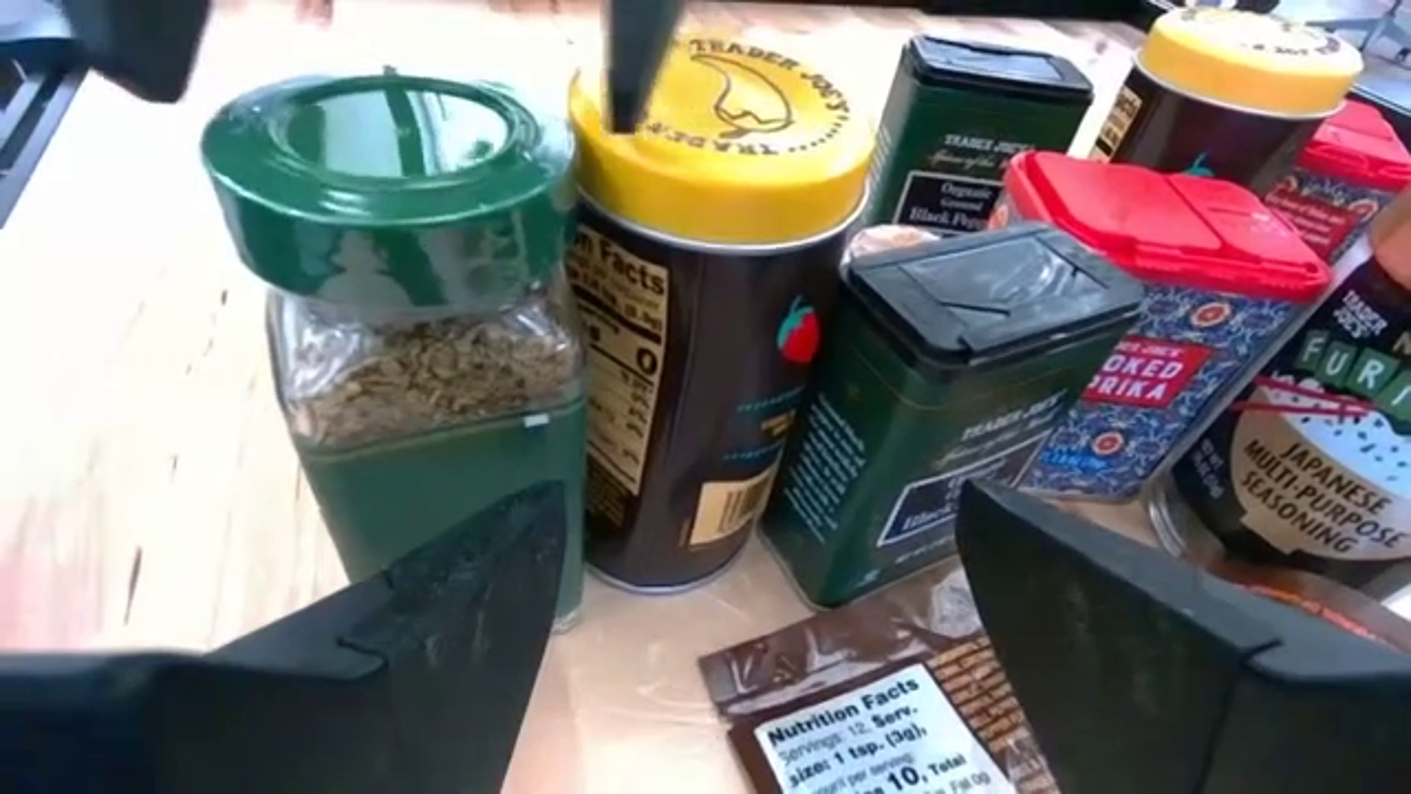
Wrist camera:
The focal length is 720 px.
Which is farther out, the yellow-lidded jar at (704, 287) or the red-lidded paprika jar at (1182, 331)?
The red-lidded paprika jar
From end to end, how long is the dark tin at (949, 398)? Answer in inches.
Approximately 3.7 inches
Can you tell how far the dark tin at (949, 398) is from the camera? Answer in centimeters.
Approximately 12.2 centimeters
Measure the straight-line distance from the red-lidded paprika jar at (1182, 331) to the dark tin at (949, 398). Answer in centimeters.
Approximately 8.0 centimeters
